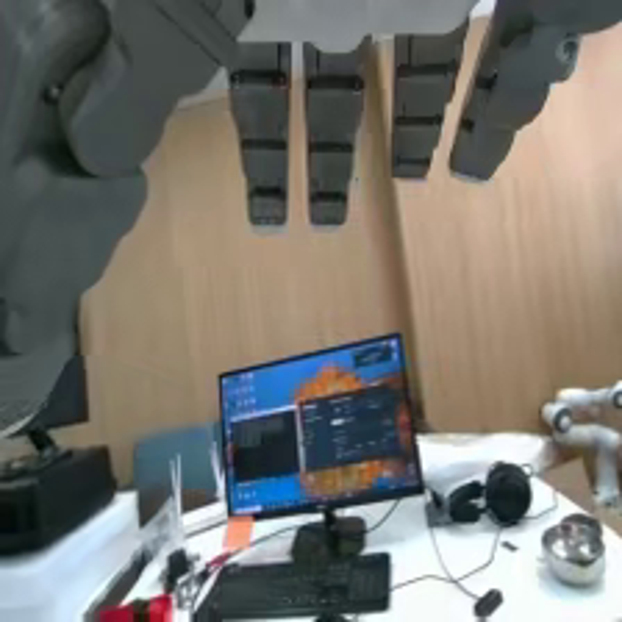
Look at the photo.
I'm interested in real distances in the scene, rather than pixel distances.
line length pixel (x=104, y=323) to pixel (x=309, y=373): 227.5cm
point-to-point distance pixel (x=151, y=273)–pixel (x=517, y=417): 271.0cm
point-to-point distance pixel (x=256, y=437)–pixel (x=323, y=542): 28.4cm
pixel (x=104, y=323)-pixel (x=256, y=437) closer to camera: pixel (x=256, y=437)
